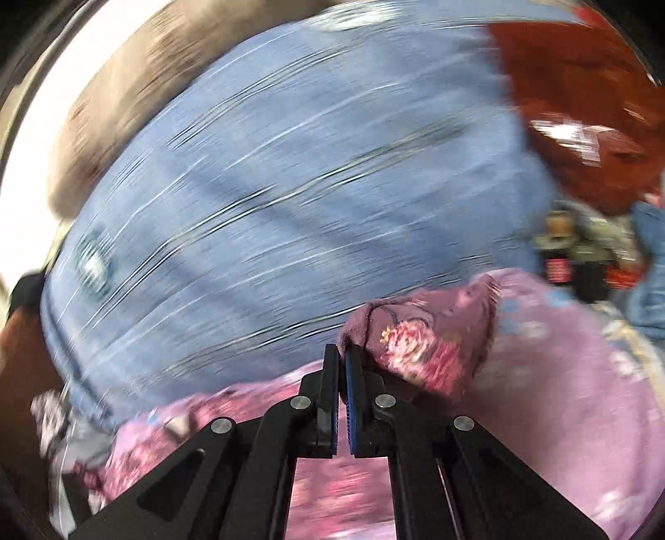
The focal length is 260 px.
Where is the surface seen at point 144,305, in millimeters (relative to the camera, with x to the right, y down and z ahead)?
(-285, 35, 299)

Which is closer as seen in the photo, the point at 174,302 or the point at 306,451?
the point at 306,451

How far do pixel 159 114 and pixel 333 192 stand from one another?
25.2cm

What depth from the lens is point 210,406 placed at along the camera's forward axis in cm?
30.7

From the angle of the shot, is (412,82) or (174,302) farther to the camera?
(174,302)

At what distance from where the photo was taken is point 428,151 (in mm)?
238

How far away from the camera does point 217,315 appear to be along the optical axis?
0.290 meters

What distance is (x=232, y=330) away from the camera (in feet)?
0.971

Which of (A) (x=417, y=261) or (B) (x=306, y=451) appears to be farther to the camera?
(A) (x=417, y=261)

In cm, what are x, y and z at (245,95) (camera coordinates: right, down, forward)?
(-10.1, -20.4, 21.3)

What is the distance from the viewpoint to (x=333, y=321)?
282 millimetres

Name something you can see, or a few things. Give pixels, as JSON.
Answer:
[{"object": "flowered garment", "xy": [420, 345]}, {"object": "dark red cloth", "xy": [582, 104]}, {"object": "lilac cloth", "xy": [561, 374]}]

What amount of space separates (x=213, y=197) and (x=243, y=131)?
0.080m

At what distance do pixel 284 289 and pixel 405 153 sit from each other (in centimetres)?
19.6

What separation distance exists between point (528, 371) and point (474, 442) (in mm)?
179

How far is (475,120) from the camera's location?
22.1 centimetres

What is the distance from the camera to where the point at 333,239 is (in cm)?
26.2

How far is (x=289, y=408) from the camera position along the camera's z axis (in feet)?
0.230
